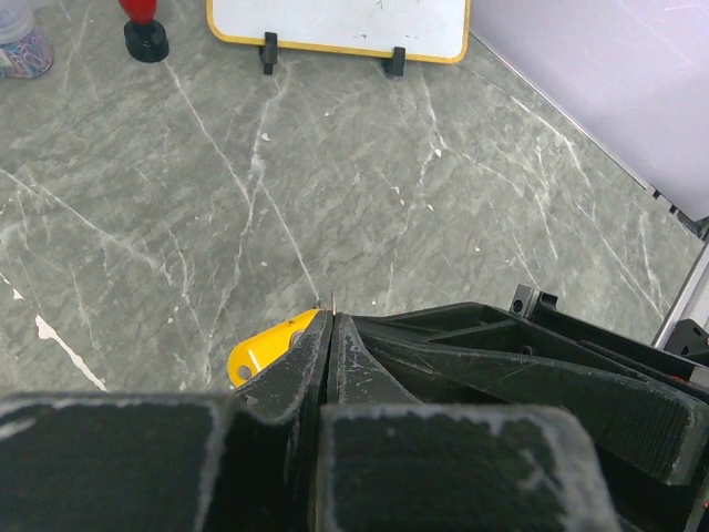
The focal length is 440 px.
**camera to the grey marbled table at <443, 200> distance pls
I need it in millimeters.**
476mm.

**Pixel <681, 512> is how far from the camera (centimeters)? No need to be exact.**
11cm.

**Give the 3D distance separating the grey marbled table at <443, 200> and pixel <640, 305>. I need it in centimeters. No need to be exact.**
26cm.

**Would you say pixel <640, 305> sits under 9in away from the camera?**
No.

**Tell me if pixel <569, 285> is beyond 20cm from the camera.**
Yes.

